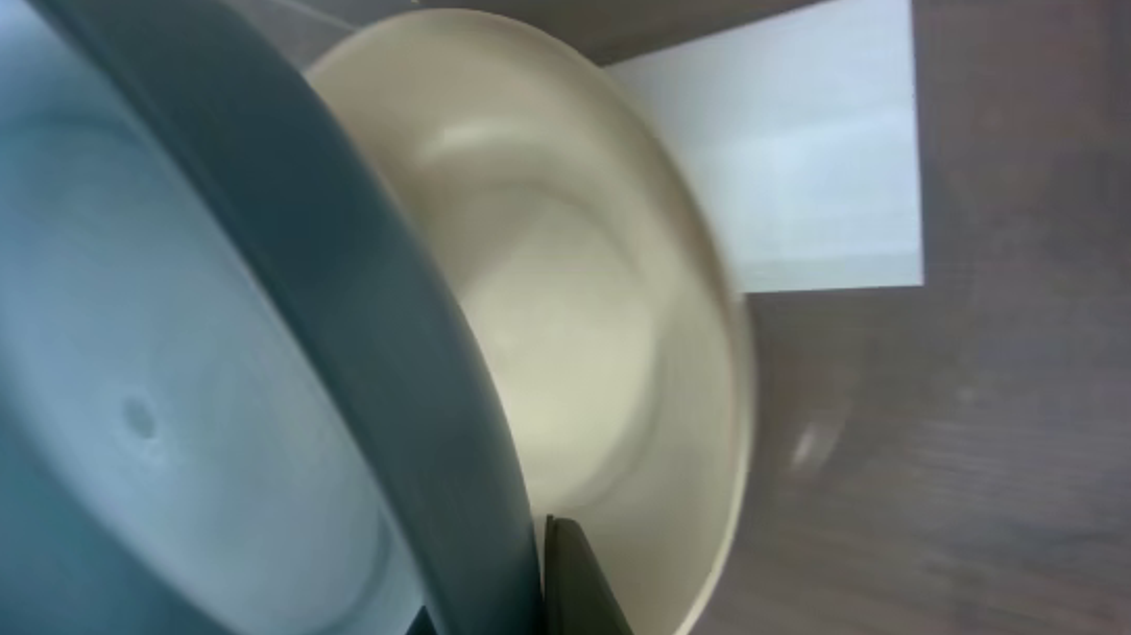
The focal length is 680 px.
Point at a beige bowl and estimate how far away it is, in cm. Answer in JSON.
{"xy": [514, 153], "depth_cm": 22.0}
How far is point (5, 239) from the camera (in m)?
0.130
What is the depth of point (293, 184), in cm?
6.5
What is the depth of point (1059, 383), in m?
0.151
